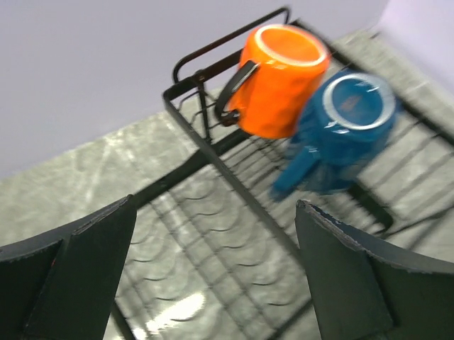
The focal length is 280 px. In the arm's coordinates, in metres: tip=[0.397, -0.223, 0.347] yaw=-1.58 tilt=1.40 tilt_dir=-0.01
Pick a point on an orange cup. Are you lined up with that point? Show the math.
Orange cup: pixel (284, 61)
Spot straight below the gripper: (225, 285)
Gap right in the picture ≈ 0.056 m
Gap up in the picture ≈ 0.146 m
Picture right, in the arm's axes = (cos(yaw), sin(yaw)) = (cos(-1.58), sin(-1.58)) = (-0.009, -1.000)
Picture up, in the arm's axes = (-sin(yaw), cos(yaw)) = (1.000, -0.009)
Move = gap right × picture right + gap up × picture up = 0.056 × (-0.009, -1.000) + 0.146 × (1.000, -0.009) = (0.145, -0.057) m
New position = tip + move = (0.397, -0.223) + (0.145, -0.057) = (0.542, -0.280) m
Length of the move = √(0.145² + (-0.057)²) = 0.156 m
Lined up (within 0.02 m)? 0.156 ≥ 0.02, so no
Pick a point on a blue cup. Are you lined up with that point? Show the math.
Blue cup: pixel (347, 120)
Spot straight below the gripper: (225, 285)
Gap right in the picture ≈ 0.093 m
Gap up in the picture ≈ 0.074 m
Picture right, in the arm's axes = (cos(yaw), sin(yaw)) = (cos(-1.58), sin(-1.58)) = (-0.009, -1.000)
Picture up, in the arm's axes = (-sin(yaw), cos(yaw)) = (1.000, -0.009)
Move = gap right × picture right + gap up × picture up = 0.093 × (-0.009, -1.000) + 0.074 × (1.000, -0.009) = (0.073, -0.094) m
New position = tip + move = (0.397, -0.223) + (0.073, -0.094) = (0.470, -0.317) m
Length of the move = √(0.073² + (-0.094)²) = 0.119 m
Lined up (within 0.02 m)? 0.119 ≥ 0.02, so no
